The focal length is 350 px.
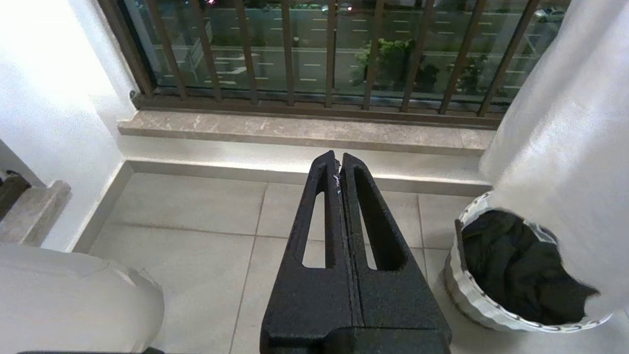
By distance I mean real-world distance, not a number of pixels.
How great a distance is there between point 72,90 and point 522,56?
139.0 centimetres

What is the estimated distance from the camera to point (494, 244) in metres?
0.91

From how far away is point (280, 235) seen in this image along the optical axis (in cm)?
126.7

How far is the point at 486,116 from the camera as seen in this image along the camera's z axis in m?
1.17

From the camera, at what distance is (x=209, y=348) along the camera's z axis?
3.368 feet

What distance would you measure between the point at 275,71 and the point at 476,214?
0.75 meters

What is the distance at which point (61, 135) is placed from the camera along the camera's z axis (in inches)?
42.37

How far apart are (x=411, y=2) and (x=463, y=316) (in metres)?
0.94

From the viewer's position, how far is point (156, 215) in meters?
1.31

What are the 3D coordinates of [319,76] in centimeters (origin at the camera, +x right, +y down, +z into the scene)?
(1.4, -32.9, 114.6)

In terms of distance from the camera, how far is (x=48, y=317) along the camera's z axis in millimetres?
447

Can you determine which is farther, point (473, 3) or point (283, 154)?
point (283, 154)

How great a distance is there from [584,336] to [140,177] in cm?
162.6

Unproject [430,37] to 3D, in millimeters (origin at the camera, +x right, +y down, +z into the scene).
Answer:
(333, -404, 1014)

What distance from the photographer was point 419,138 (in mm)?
1180

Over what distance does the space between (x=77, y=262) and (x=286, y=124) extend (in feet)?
2.65

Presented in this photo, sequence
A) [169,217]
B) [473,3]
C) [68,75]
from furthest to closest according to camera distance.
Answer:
[169,217]
[68,75]
[473,3]

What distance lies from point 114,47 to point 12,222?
23.75 inches

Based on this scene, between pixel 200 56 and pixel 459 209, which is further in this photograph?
pixel 459 209

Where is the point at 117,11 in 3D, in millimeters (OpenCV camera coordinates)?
(-589, -495, 1031)

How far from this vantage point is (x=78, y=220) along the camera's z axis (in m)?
1.18

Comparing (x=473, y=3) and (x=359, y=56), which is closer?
(x=473, y=3)

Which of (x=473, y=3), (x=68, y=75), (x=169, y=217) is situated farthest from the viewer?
(x=169, y=217)
